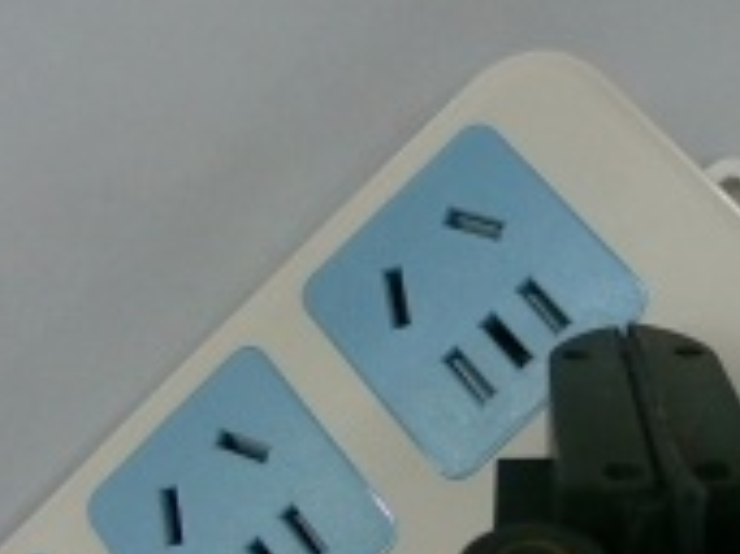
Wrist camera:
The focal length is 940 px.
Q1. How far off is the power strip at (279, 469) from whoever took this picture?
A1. approx. 125 millimeters

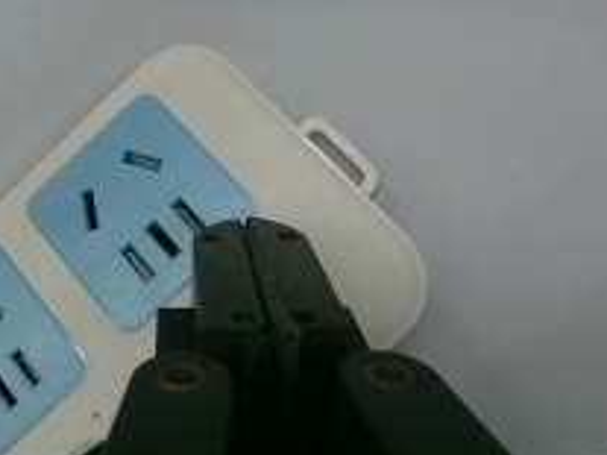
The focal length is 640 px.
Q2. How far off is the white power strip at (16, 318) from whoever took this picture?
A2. approx. 115 millimeters

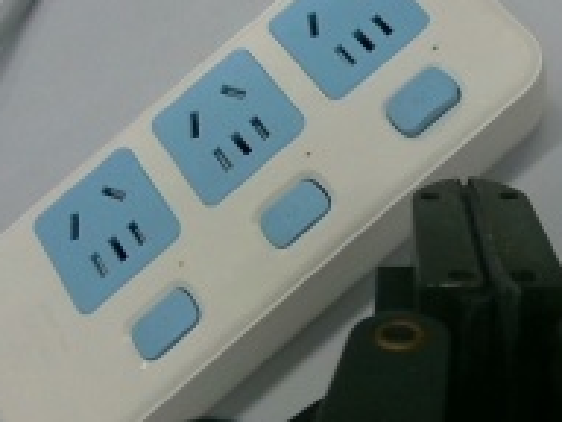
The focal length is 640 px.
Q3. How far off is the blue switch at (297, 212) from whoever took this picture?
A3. approx. 160 millimeters

